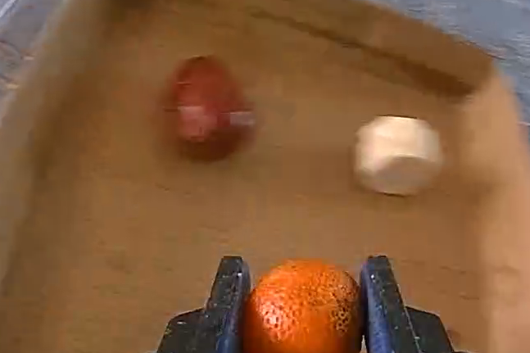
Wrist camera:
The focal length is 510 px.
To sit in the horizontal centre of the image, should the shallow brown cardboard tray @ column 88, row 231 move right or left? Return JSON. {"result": "right"}
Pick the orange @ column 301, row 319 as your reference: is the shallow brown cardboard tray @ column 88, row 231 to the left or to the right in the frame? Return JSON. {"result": "left"}
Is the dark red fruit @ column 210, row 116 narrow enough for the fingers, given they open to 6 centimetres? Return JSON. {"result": true}
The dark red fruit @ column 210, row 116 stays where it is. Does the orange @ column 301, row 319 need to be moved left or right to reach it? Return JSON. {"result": "left"}
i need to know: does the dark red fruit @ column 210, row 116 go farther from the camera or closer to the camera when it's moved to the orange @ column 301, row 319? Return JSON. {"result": "closer"}
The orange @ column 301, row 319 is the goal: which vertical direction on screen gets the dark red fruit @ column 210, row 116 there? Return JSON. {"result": "down"}
